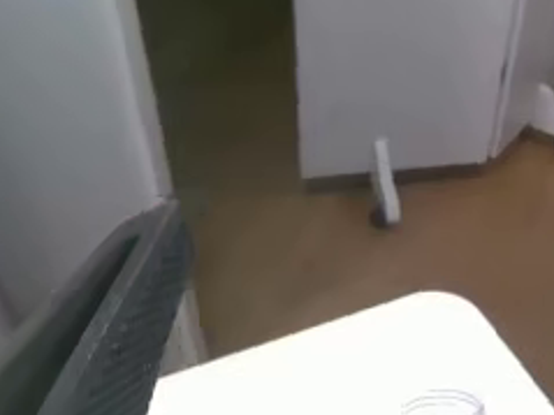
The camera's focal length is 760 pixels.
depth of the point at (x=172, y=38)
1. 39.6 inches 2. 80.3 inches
2. 80.3 inches
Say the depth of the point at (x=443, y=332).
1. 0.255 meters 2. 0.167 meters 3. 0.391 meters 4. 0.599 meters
3. 0.391 meters
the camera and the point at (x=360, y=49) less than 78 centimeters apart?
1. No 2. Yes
1. No
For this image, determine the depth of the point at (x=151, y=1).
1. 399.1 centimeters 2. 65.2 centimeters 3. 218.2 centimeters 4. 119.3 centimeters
3. 218.2 centimeters
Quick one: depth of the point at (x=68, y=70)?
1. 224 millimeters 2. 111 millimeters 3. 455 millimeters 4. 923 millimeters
4. 923 millimeters
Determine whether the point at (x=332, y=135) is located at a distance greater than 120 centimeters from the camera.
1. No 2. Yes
2. Yes
